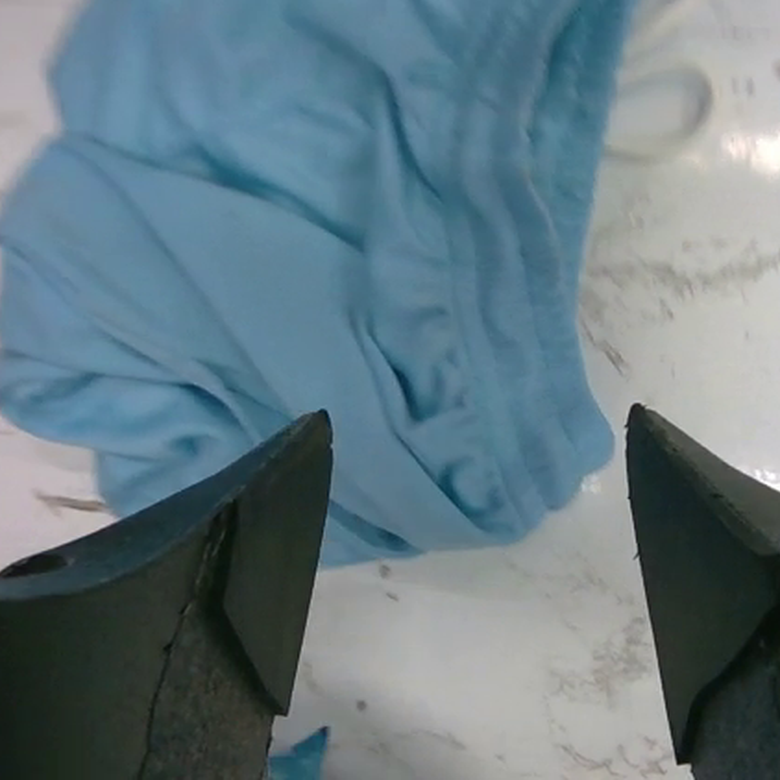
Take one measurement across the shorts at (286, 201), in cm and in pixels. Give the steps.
Real span ≈ 24.2 cm
Endpoints: (25, 168), (584, 240)
Span in pixels = √((584 − 25)² + (240 − 168)²) = 564 px
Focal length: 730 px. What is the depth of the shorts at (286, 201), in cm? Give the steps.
Distance from the camera = focal length × real span / span in pixels = 730 × 24.2 / 564 = 31.3 cm
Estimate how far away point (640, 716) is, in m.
0.302
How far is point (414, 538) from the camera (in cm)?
27.0
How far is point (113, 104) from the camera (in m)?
0.305
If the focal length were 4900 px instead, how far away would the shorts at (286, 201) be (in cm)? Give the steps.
Distance from the camera = focal length × real span / span in pixels = 4900 × 24.2 / 564 = 210.2 cm
